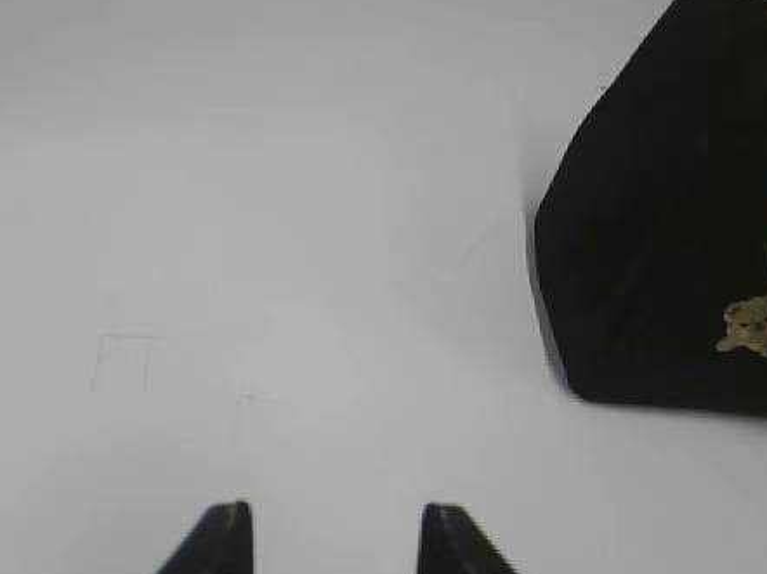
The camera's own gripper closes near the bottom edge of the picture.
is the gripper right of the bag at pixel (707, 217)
No
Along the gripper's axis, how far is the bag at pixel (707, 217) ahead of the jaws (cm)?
28
